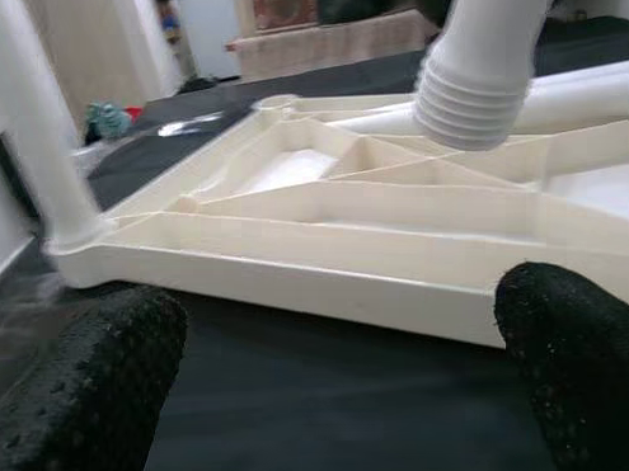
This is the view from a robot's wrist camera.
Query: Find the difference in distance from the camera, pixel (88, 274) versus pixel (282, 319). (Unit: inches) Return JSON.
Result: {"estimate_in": 2.4}
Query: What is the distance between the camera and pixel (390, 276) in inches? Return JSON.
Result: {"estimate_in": 9.9}
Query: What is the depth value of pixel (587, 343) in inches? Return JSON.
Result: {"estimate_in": 2.9}
